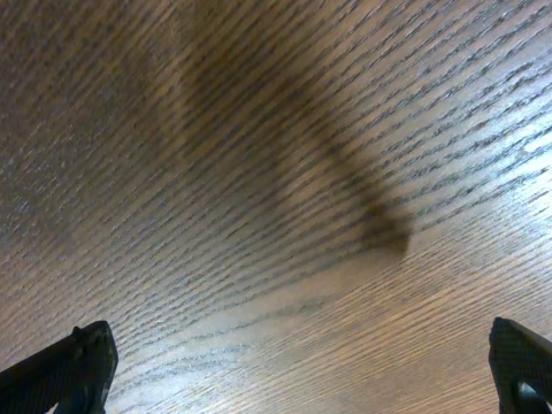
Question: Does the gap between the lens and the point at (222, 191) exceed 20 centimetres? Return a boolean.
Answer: False

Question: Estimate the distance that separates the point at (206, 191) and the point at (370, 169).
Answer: Approx. 4.7 centimetres

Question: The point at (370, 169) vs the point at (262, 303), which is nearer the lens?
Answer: The point at (370, 169)

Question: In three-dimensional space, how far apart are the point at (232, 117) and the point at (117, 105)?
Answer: Approx. 3.0 centimetres

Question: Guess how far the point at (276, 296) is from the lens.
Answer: Approx. 12.6 centimetres

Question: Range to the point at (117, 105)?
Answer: Approx. 9.7 centimetres

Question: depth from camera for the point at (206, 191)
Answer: Approx. 10.8 centimetres

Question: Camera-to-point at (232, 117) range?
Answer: Approx. 9.6 centimetres

